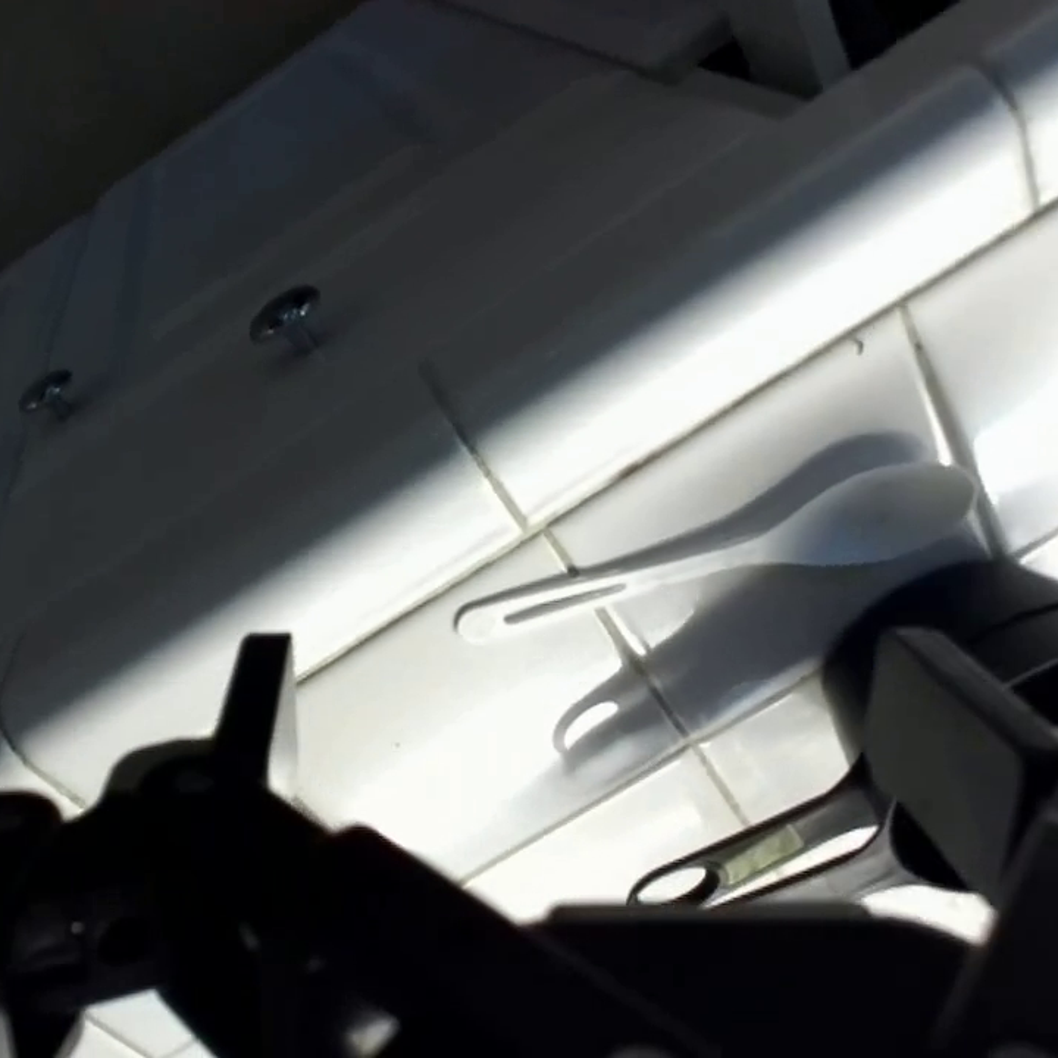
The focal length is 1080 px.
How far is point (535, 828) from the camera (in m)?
0.361
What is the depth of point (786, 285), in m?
0.276
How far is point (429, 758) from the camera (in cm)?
33.7
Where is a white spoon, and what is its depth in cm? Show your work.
Location: (891, 509)
Edge pixels: (461, 634), (976, 487)
Size in the image = √((976 − 461)² + (634 − 487)²) = 536 px
True size ≈ 15.7 cm
Distance from the camera = focal length × true size ÷ size in the image = 1080 × 15.7 ÷ 536 = 31.6 cm
